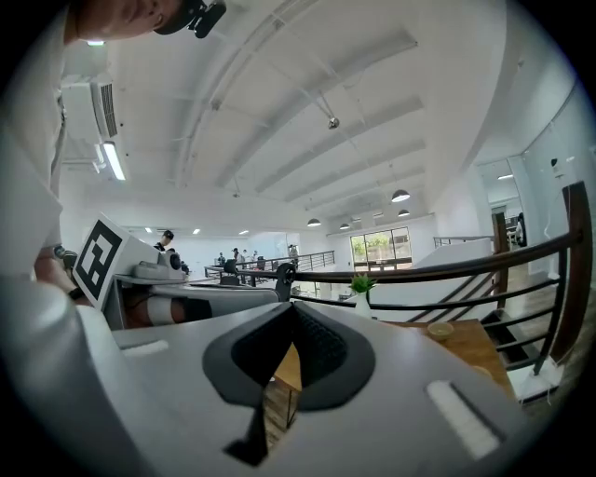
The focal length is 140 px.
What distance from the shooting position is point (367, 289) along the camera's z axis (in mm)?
726

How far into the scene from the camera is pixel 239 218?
4.942 metres

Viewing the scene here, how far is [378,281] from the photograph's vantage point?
2.637 ft

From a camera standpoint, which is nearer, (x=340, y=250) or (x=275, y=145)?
(x=275, y=145)

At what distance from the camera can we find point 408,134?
2.640 metres

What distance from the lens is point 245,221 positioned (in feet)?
16.528

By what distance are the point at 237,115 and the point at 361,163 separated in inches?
148.67

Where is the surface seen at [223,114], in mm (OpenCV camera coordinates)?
(-1283, -2167, 1966)

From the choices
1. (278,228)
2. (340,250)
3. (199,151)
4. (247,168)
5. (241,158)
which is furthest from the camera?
(340,250)

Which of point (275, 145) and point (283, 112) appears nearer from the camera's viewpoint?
point (283, 112)

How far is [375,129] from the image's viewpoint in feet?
8.680

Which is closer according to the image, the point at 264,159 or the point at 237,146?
the point at 237,146

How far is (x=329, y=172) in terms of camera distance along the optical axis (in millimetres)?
4535

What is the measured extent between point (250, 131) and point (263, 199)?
119.70 inches

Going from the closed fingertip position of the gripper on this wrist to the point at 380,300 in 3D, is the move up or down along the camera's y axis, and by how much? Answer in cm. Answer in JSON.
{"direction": "down", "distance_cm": 108.0}

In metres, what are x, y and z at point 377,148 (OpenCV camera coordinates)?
(2.355, -2.383, 3.313)

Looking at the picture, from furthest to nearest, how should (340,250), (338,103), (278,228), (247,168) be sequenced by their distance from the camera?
(340,250) > (278,228) > (247,168) > (338,103)

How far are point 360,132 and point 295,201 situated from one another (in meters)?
3.730

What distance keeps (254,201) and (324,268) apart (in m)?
4.175

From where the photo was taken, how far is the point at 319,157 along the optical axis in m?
3.750

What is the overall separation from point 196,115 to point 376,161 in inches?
181.96

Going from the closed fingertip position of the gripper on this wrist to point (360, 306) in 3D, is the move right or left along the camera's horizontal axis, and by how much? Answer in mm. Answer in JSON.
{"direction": "right", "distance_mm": 399}

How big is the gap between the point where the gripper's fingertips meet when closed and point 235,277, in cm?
173.7

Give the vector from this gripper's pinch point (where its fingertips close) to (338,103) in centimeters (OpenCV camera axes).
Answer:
(85.9, -254.1, 199.1)

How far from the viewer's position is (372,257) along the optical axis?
238.16 inches

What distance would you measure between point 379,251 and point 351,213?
7.164ft

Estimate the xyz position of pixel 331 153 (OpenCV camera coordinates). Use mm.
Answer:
(1049, -2219, 3571)
